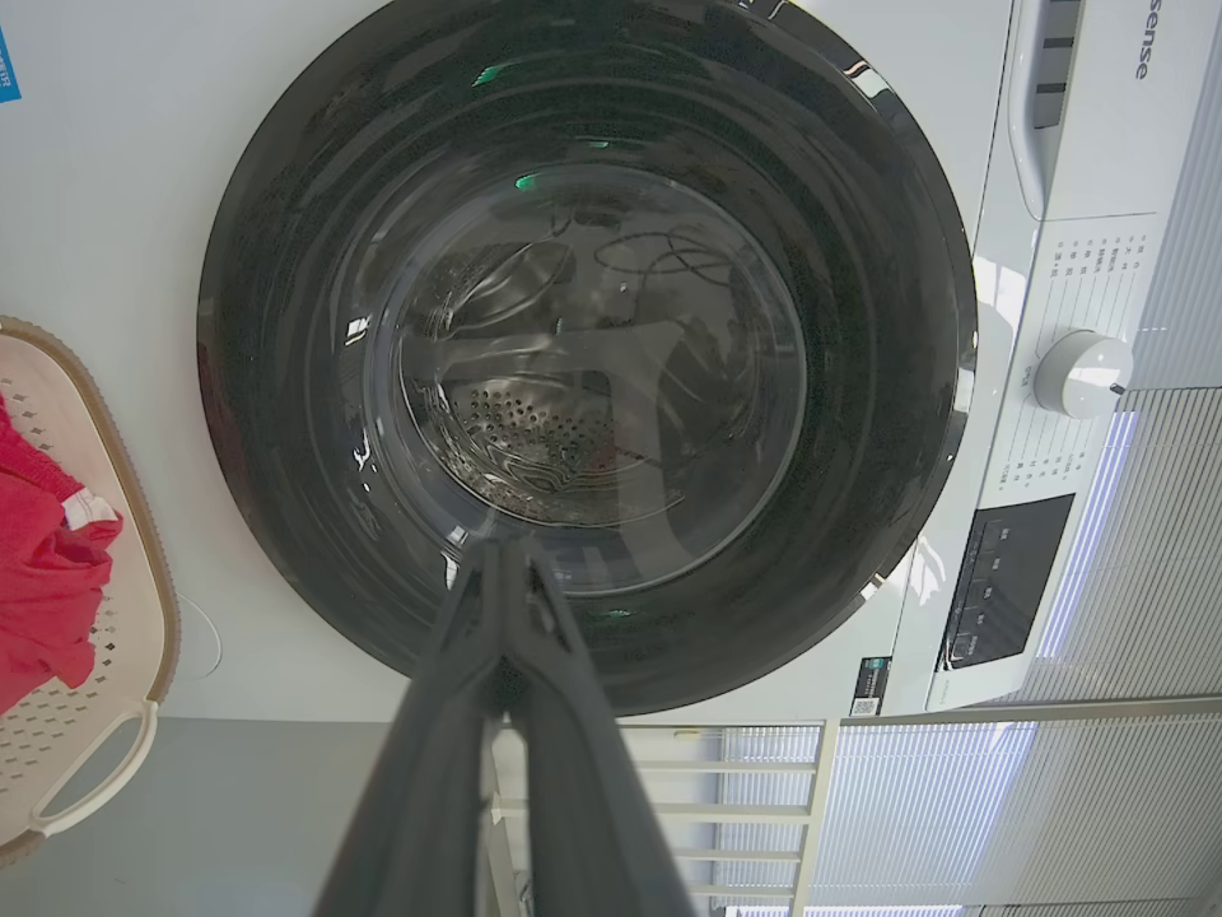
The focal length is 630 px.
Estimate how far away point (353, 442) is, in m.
0.407
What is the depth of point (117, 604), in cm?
44.0
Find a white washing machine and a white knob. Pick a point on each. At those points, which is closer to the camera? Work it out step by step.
White washing machine: pixel (558, 271), depth ~ 39.2 cm
White knob: pixel (1085, 371), depth ~ 33.9 cm
Comparison: 33.9 < 39.2
Closer to the camera: white knob
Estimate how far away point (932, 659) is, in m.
0.448
